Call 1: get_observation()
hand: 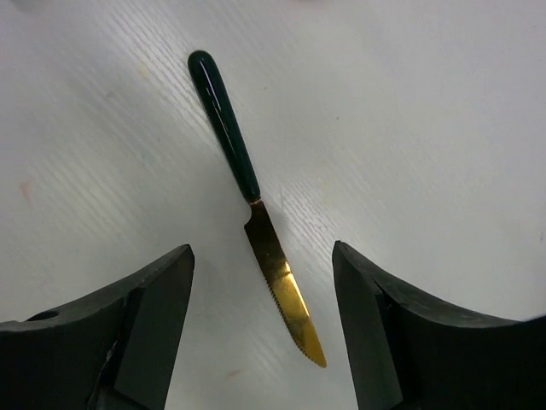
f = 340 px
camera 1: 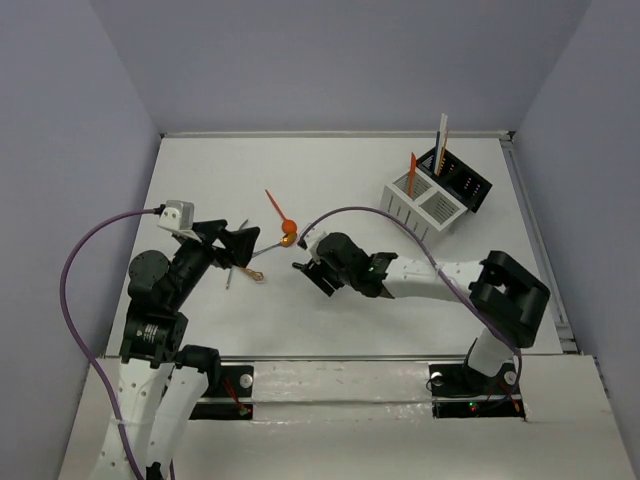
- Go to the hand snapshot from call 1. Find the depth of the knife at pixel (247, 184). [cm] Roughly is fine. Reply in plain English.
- It's 18cm away.
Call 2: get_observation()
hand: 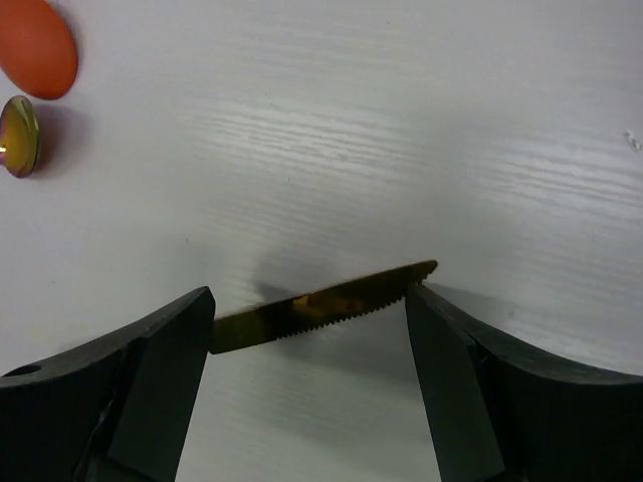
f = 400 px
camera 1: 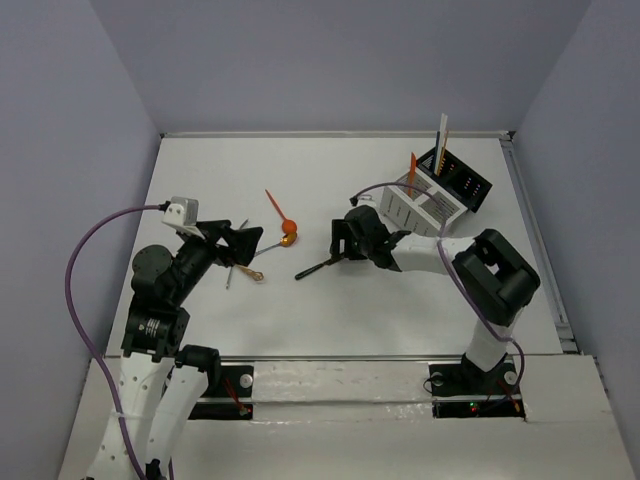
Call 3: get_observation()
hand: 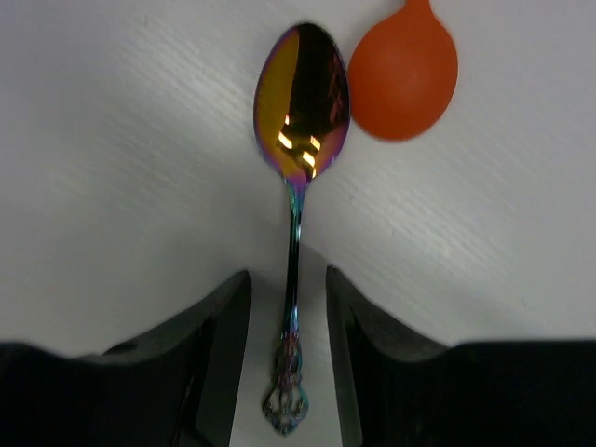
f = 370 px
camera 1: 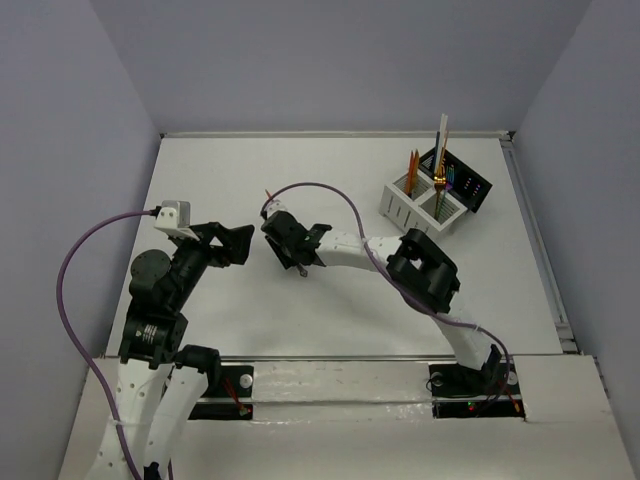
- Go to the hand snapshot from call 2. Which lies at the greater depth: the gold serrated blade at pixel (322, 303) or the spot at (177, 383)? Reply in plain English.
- The gold serrated blade at pixel (322, 303) is the more distant one.
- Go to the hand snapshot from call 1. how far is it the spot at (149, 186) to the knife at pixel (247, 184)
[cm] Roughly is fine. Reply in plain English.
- ~5cm
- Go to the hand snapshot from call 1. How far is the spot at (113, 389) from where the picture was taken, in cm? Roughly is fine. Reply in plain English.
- Roughly 8cm from the viewpoint.
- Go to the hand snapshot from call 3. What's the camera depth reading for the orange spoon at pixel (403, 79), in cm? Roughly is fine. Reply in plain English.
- Maybe 13cm.
